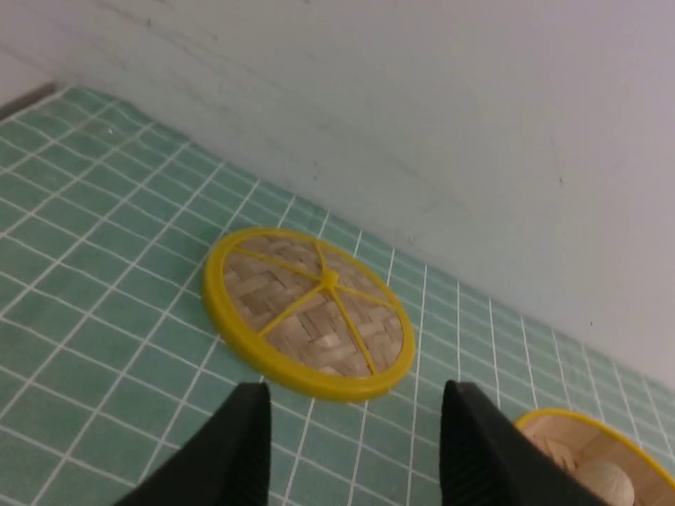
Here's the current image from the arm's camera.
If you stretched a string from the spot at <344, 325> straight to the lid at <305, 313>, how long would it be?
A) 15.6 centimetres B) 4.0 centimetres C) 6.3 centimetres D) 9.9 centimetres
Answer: B
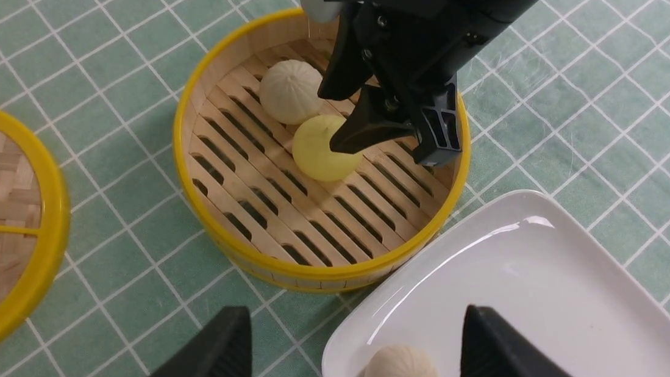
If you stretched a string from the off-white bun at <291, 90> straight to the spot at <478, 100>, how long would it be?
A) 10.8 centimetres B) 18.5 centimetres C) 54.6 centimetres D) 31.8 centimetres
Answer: B
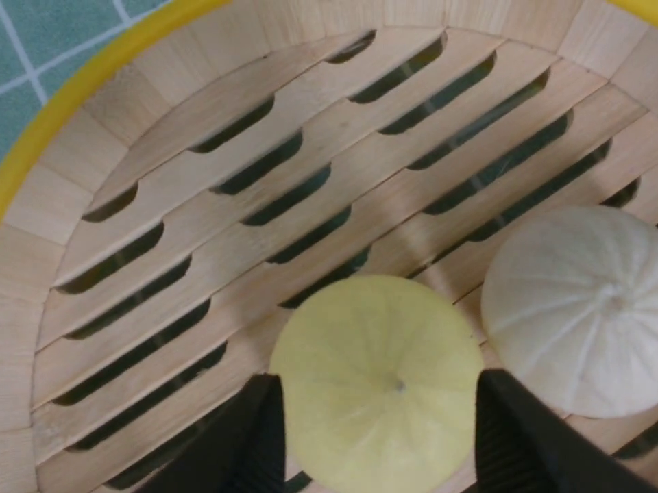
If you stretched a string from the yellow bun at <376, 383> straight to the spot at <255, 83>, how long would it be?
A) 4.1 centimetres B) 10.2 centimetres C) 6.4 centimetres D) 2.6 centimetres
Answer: B
